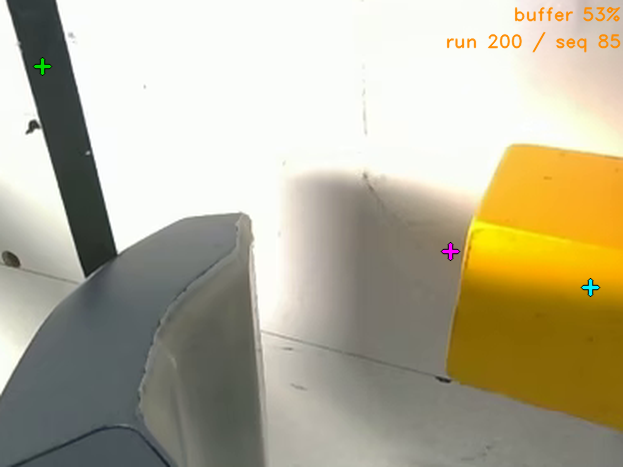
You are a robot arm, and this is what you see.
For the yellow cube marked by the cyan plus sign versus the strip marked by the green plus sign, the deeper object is the strip.
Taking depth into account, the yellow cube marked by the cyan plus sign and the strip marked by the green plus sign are 16.7 cm apart.
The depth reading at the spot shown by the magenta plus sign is 17.4 cm.
